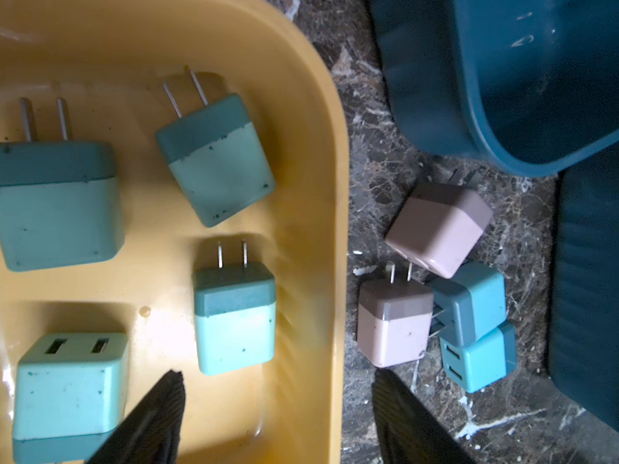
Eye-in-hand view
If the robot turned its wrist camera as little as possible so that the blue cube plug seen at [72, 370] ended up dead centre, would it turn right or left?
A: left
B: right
A: left
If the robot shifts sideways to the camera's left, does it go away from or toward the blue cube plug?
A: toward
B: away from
A: toward
